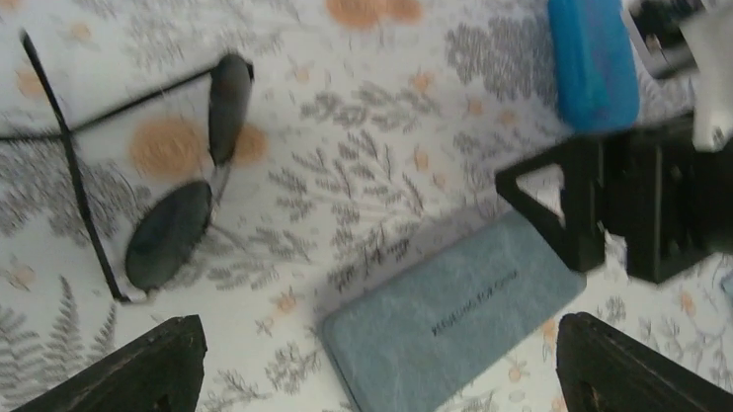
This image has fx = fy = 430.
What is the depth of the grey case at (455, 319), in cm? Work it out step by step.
True span ≈ 6.6 cm
Edges: (423, 262), (484, 370)
Span in pixels = √((484 − 423)² + (370 − 262)²) = 124 px
Depth = focal length × true span / span in pixels = 430 × 6.6 / 124 = 22.9 cm
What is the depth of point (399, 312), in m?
0.223
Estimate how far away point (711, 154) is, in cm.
17.7
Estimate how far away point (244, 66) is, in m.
0.246
